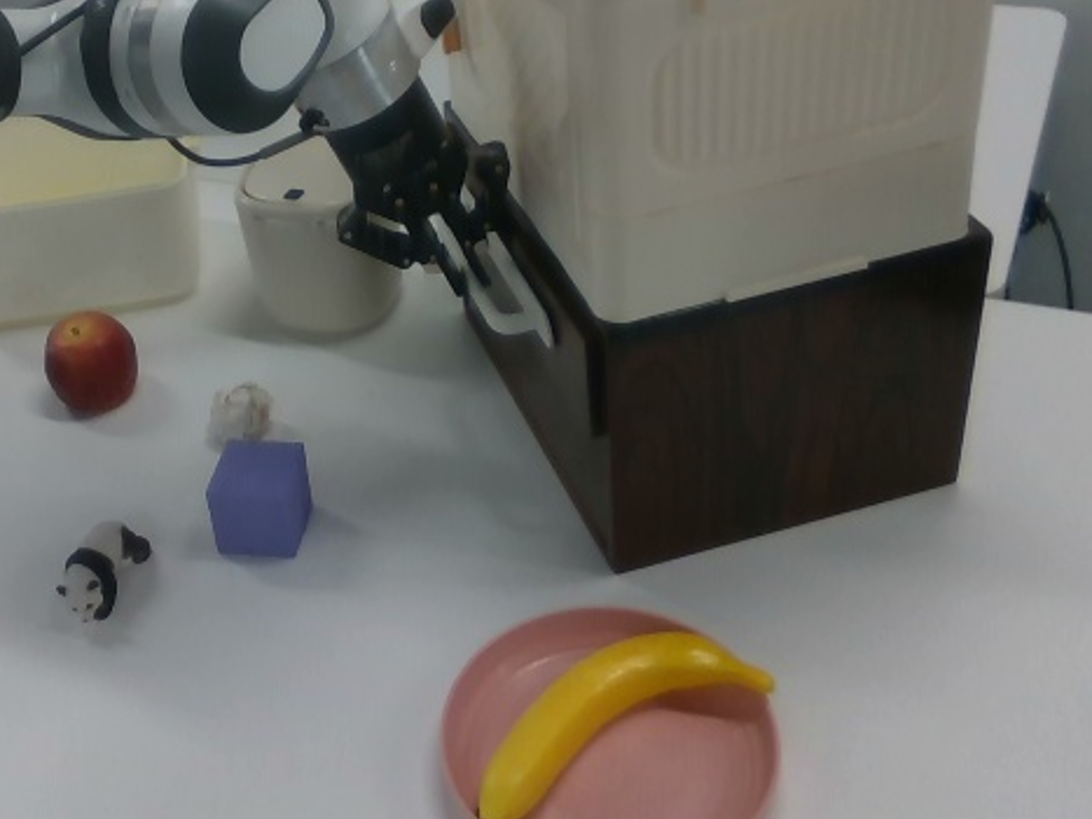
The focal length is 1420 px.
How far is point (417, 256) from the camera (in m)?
0.999
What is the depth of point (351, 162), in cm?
92.5
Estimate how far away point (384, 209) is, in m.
0.968
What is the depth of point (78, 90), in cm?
83.8
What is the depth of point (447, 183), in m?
0.958
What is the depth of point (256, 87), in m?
0.785
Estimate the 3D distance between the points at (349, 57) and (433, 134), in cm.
9.1
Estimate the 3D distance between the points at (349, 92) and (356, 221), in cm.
13.0
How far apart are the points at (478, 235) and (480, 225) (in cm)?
1.2
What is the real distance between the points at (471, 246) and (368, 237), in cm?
7.3
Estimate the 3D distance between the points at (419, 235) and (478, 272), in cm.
5.8
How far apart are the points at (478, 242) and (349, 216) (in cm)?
9.3
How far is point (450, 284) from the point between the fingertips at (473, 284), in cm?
2.0
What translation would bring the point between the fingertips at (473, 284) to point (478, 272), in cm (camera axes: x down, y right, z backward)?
-0.8, 0.2, 2.0
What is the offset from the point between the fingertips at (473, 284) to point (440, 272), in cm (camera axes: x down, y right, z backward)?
-0.8, -2.5, 1.6
